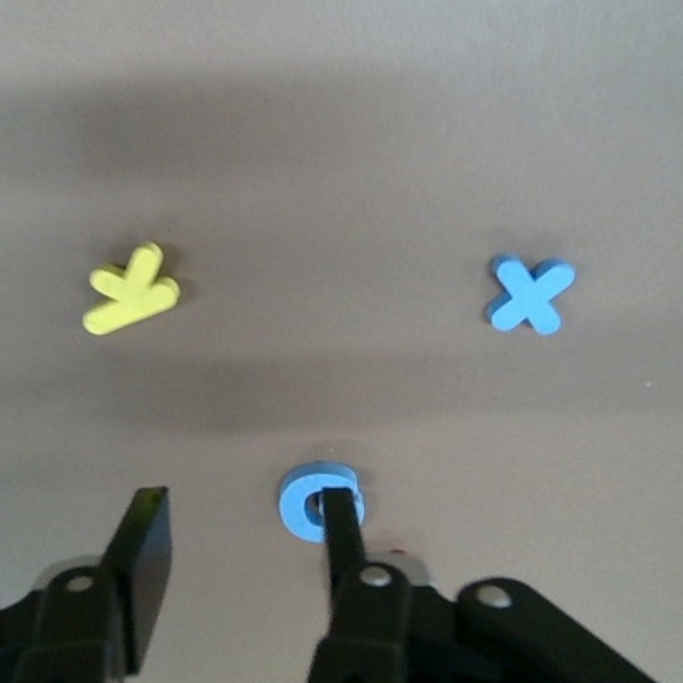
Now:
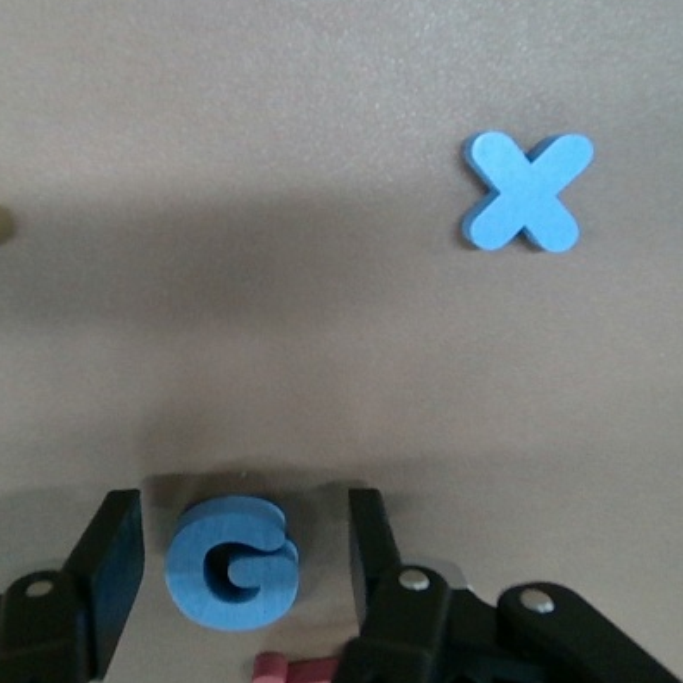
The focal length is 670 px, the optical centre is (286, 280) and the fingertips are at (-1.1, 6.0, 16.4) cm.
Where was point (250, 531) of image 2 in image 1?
[335, 484]
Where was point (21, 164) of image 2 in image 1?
[202, 254]
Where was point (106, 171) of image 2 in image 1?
[257, 261]
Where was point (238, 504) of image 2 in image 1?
[328, 467]
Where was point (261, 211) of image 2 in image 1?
[352, 290]
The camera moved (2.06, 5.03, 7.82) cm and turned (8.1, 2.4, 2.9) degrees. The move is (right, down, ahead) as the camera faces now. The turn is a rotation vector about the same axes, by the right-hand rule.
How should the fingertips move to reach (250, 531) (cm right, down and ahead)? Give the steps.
In image 1: (335, 484)
Lens distortion: small
With the camera's turn undone = (335, 484) rotated by (-8.1, -2.4, -2.9) degrees = (322, 590)
Parallax in x = 322 - 250 = 72 px
Pixels from centre = 322 - 286 = 36 px
Depth = (focal length · move right - pixels from centre · move ahead) / parallax = (670 · 2.06 - 36 · 7.82) / 72 = (1380.2 - 281.52) / 72 = 1098.68 / 72 = 15.3 cm
Right of the camera = (x - centre x) · depth / focal length = (250 - 286) · 15.3 / 670 = -0.8 cm
Down from the camera = (y - centre y) · depth / focal length = (531 - 280) · 15.3 / 670 = 5.7 cm
From the fingertips = (right, down, depth) - fingertips = (-0.8, 5.7, 15.3) - (-1.1, 6.0, 16.4) = (0.3, -0.3, -1.1) cm
Between the fingers? yes
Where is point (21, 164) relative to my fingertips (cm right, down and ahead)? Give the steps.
In image 1: (202, 254)
Lens distortion: small
With the camera's turn undone = (202, 254) rotated by (-8.1, -2.4, -2.9) degrees = (174, 354)
Parallax in y = 354 - 164 = 190 px
Pixels from centre = 354 - 280 = 74 px
Depth = (focal length · move down - pixels from centre · move ahead) / parallax = (670 · 5.03 - 74 · 7.82) / 190 = (3370.1 - 578.68) / 190 = 2791.42 / 190 = 14.7 cm
Right of the camera = (x - centre x) · depth / focal length = (21 - 286) · 14.7 / 670 = -5.8 cm
Down from the camera = (y - centre y) · depth / focal length = (164 - 280) · 14.7 / 670 = -2.5 cm
From the fingertips = (right, down, depth) - fingertips = (-5.8, -2.5, 14.7) - (-1.1, 6.0, 16.4) = (-4.7, -8.5, -1.7) cm
Between the fingers? no
